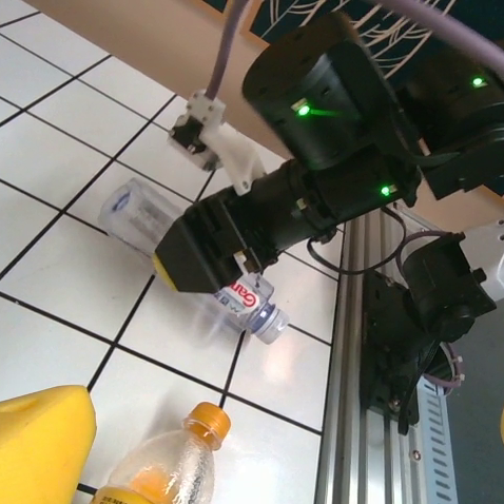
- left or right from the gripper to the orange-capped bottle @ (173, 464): left
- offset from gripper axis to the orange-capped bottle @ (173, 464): left by 0.077 metres, down by 0.161 metres
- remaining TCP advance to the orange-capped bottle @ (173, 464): 0.106 metres
